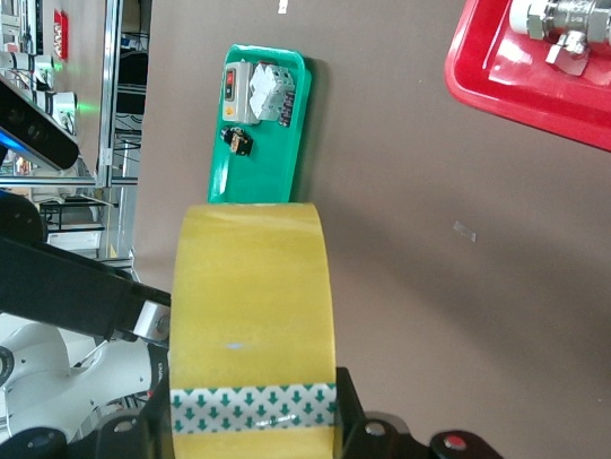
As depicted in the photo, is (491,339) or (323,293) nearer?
(323,293)

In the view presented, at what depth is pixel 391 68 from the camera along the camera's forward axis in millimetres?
517

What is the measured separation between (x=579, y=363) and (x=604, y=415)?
1.62 inches

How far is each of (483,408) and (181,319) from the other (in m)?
0.405

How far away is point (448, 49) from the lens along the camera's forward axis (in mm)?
452

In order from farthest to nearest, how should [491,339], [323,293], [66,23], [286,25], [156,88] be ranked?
[66,23] > [156,88] > [286,25] > [491,339] > [323,293]

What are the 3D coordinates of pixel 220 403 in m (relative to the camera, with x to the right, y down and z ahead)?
(-0.025, 0.051, 0.127)

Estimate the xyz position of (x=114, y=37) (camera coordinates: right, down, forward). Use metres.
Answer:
(-0.756, -0.759, 1.698)

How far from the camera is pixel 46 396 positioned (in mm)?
762

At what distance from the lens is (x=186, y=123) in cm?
104.2

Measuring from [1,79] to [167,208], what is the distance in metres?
0.996

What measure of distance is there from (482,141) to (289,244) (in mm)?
346

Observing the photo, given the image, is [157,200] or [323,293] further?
[157,200]

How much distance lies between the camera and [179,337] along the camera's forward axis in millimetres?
129

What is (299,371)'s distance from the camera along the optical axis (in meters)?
0.130

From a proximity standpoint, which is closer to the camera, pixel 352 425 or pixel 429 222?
pixel 352 425

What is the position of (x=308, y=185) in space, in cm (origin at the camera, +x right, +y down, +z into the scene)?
(0.5, -6.5, 65.9)

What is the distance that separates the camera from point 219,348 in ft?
0.422

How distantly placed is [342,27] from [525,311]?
0.415 meters

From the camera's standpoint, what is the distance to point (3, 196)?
0.234 meters

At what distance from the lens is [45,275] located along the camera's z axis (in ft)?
0.763

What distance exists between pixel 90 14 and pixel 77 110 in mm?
567

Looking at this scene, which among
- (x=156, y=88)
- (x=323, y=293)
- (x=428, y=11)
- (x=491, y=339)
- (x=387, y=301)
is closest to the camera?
(x=323, y=293)
